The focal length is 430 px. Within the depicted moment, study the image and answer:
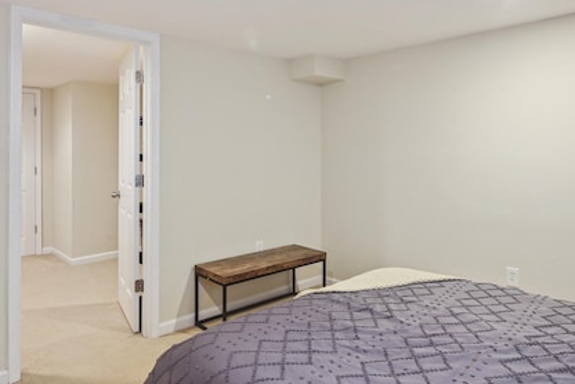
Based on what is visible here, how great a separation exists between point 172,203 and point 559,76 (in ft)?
8.96

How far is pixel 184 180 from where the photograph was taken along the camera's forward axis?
3.26 meters

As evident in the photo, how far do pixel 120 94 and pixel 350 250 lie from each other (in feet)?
8.00

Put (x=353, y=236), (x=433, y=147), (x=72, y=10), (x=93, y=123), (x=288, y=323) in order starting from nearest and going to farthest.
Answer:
(x=288, y=323), (x=72, y=10), (x=433, y=147), (x=353, y=236), (x=93, y=123)

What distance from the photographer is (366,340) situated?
1.67 m

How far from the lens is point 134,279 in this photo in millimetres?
3211

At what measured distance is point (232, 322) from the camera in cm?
186

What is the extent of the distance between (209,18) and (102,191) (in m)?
3.41

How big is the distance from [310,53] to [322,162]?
1.08m

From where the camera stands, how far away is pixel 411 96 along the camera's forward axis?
11.3 ft

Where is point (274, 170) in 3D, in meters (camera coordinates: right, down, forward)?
(-0.12, -0.20, 3.85)

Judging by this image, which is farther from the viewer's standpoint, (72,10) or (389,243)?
(389,243)

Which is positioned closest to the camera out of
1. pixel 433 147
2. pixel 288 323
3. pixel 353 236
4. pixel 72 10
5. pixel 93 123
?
pixel 288 323

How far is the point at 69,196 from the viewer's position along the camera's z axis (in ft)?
16.8

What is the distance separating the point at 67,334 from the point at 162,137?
1.61 metres

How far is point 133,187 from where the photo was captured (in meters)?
3.18

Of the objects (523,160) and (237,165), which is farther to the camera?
(237,165)

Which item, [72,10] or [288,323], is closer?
[288,323]

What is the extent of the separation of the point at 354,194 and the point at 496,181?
1.26 m

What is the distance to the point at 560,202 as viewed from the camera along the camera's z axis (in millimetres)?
2747

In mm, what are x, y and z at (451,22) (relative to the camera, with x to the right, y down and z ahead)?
(1070, -1109, 2760)

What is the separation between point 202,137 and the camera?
3.33 meters

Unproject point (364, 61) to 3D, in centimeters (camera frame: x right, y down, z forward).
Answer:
(68, -116, 376)
